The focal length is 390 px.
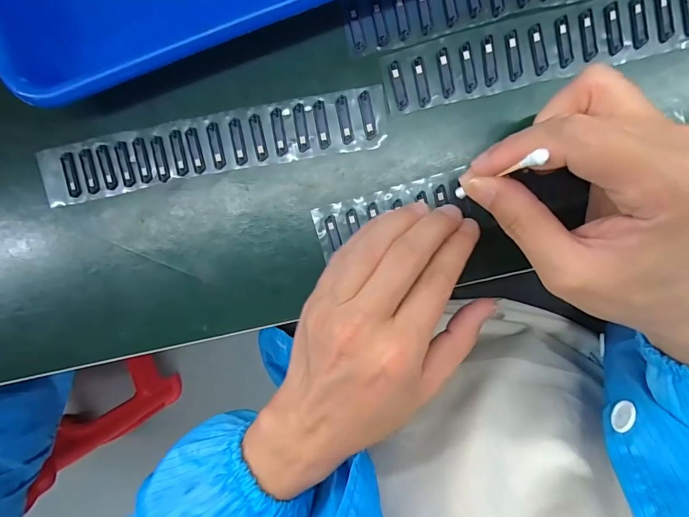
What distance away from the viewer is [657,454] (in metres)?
0.217

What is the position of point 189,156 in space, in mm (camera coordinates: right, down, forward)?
(-97, -64, 244)

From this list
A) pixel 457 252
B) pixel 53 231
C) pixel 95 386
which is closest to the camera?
pixel 457 252

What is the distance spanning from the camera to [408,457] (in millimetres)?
247

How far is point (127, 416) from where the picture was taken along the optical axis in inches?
36.55

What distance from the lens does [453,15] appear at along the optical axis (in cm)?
22.5

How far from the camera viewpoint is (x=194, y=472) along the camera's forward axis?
0.790ft

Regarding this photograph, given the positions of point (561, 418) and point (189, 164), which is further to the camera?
point (561, 418)

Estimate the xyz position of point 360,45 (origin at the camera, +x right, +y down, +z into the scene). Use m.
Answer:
(0.009, -0.125, 0.230)

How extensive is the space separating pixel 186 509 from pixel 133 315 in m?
0.123

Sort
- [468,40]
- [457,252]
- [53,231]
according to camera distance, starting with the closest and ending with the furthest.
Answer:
[457,252] → [468,40] → [53,231]

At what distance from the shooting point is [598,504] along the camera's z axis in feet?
0.677

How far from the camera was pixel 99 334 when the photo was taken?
0.871 ft

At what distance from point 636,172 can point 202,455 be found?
269mm

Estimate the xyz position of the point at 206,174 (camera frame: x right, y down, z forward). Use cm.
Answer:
(-8.6, -5.3, 24.6)

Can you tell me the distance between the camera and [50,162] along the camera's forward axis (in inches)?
9.82

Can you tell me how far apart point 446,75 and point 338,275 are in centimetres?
13.5

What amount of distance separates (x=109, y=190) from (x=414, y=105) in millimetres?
198

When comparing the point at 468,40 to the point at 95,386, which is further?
the point at 95,386

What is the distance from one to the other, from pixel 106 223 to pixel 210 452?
16.0cm

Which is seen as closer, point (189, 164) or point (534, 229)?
point (534, 229)

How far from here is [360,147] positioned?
23.6 cm
